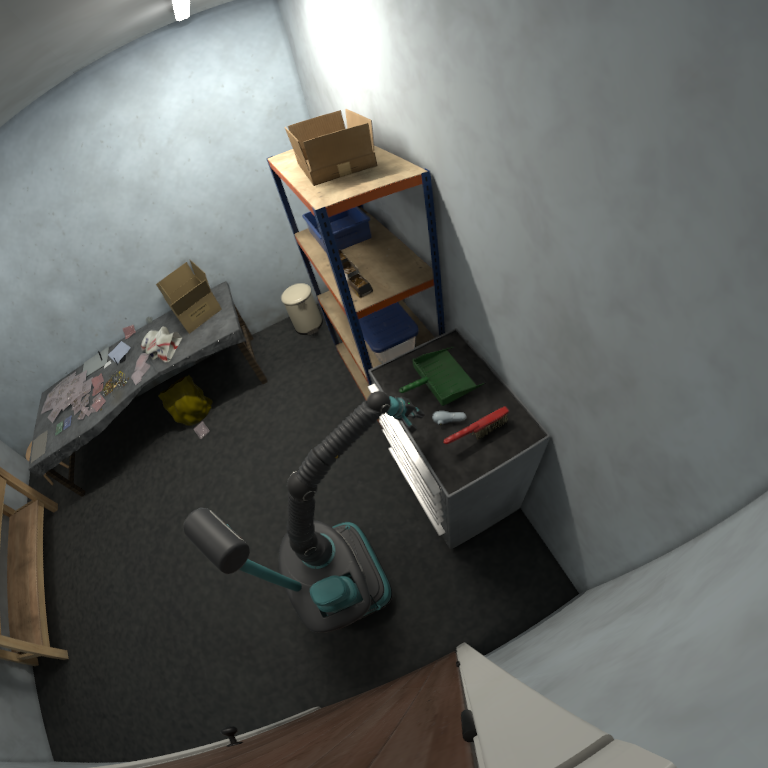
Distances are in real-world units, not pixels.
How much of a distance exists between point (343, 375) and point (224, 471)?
1.113m

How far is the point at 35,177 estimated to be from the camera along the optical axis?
153.6 centimetres

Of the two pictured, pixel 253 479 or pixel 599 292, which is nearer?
pixel 599 292

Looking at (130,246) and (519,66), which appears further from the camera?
(130,246)

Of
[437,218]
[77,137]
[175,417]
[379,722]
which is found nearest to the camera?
[379,722]

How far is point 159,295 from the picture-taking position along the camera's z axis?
263.5cm

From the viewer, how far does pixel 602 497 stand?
117.8cm

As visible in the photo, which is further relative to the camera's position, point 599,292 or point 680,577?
point 599,292

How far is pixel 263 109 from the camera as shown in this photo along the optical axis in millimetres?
2050

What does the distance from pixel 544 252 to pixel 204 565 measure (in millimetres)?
2473

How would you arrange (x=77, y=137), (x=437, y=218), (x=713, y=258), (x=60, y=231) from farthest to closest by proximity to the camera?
(x=60, y=231) > (x=77, y=137) > (x=437, y=218) > (x=713, y=258)

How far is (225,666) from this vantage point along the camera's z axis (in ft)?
5.562

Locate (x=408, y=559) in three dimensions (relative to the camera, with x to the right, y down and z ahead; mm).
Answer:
(135, 964, 1982)

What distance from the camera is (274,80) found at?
193.0 cm

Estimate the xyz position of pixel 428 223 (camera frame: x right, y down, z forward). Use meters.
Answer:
(0.175, -0.631, 1.430)

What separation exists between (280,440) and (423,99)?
221.6 centimetres

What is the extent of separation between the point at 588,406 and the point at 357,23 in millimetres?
1648

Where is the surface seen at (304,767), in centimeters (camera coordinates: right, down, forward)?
(-9.2, 44.2, 28.4)

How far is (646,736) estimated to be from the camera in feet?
0.570

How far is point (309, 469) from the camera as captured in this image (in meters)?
1.215

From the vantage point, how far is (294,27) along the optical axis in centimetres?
155.6

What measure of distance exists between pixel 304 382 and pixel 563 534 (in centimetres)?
205.6

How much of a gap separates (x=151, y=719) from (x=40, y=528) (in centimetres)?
183.0
